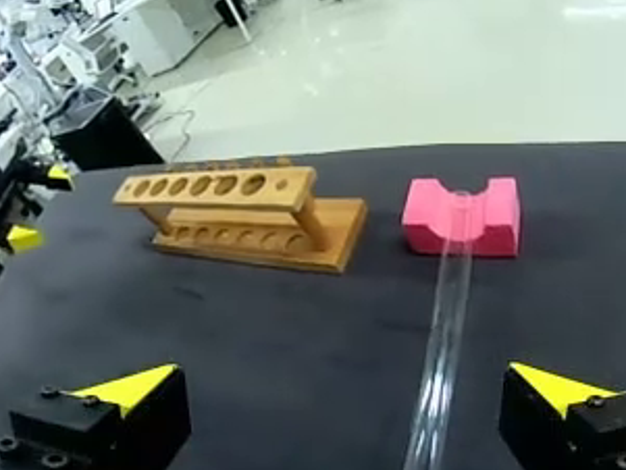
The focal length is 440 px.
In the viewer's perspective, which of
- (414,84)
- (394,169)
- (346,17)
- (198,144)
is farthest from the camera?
(346,17)

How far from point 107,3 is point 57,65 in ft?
2.686

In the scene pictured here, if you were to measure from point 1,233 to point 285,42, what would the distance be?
2.777 m

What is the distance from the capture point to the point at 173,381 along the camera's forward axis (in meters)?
0.102

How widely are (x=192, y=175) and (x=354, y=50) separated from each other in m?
2.235

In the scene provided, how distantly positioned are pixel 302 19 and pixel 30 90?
86.00 inches

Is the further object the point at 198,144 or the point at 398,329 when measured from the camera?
the point at 198,144

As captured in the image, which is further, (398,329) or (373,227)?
(373,227)

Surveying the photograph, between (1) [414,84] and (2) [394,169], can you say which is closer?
(2) [394,169]

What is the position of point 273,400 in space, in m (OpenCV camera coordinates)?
(-0.030, 0.119, 0.300)

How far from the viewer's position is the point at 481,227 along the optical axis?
286 millimetres

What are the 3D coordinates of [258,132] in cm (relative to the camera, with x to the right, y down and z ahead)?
(-27.7, -51.5, 216.4)

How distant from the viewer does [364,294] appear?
326 mm

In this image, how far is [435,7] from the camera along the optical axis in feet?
7.692

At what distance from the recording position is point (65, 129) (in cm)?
204.1

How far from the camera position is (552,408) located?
0.253 ft

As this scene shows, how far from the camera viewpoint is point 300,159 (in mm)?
472

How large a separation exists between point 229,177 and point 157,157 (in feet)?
6.611

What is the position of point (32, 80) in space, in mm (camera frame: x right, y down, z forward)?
(-2139, -1119, 2663)

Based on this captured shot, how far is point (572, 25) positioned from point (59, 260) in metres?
2.262

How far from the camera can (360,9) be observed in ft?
9.001

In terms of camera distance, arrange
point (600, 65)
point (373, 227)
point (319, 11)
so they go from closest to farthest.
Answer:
point (373, 227)
point (600, 65)
point (319, 11)

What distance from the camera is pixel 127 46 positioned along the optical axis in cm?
351.7
